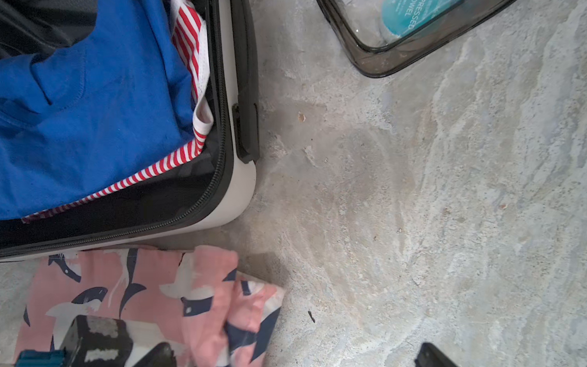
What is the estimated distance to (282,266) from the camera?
264mm

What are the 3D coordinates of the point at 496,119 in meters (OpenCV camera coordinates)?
(0.181, -0.052, 0.244)

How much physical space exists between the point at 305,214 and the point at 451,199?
0.443ft

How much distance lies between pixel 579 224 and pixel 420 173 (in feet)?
0.397

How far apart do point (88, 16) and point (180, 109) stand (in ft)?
0.823

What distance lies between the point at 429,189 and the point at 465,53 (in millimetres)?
127

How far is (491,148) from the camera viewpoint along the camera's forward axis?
239 millimetres

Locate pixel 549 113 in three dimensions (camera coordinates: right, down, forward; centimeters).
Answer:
(21.8, -5.5, 23.4)

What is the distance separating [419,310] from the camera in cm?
22.5

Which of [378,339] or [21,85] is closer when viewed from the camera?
[378,339]

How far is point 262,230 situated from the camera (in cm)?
27.7

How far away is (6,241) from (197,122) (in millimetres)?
276

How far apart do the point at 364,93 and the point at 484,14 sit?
11.7 cm

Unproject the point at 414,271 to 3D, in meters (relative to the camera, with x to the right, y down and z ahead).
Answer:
(0.109, 0.075, 0.233)

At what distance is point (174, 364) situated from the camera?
8.4 centimetres

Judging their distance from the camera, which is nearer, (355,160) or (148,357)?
(148,357)

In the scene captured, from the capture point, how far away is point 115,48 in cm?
28.2

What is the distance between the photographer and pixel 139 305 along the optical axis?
10.45 inches

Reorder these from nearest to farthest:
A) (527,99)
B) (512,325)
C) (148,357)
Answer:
(148,357) < (512,325) < (527,99)

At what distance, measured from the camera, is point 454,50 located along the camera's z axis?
267 millimetres

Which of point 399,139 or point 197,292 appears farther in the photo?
point 399,139

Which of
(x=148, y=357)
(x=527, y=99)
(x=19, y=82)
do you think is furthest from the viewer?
(x=19, y=82)

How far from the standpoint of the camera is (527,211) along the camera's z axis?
222 millimetres
